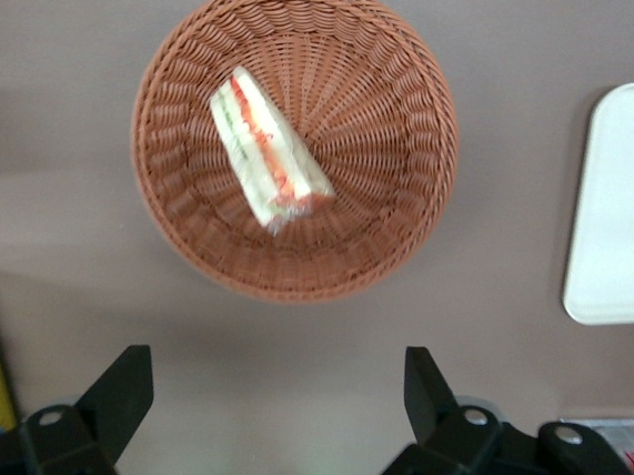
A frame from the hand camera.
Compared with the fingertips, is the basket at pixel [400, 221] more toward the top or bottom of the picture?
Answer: Top
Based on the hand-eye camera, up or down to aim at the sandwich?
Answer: Up
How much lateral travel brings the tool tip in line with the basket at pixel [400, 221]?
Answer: 9.9 centimetres right
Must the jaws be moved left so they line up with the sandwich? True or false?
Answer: True
